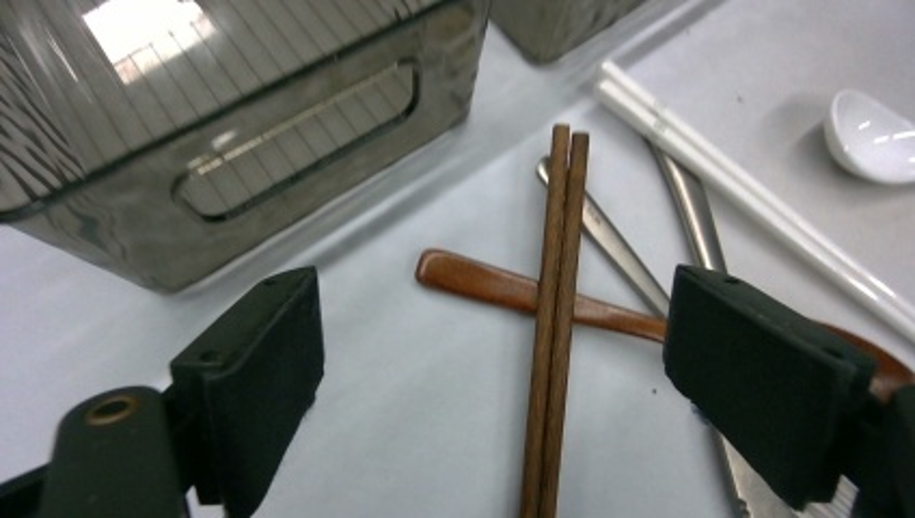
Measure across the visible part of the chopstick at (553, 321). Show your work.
Actual size ≈ 1.3 cm
Endpoints: (535, 320), (569, 323)
Size in the image = √((569 - 535)² + (323 - 320)²) = 34 px
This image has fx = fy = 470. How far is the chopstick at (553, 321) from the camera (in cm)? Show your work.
Distance = focal length · actual size / size in the image = 470 · 1.3 / 34 = 18.0 cm
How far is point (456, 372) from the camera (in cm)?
17.8
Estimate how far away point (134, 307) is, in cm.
17.6
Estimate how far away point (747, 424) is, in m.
0.08
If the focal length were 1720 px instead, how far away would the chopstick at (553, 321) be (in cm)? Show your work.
Distance = focal length · actual size / size in the image = 1720 · 1.3 / 34 = 65.8 cm
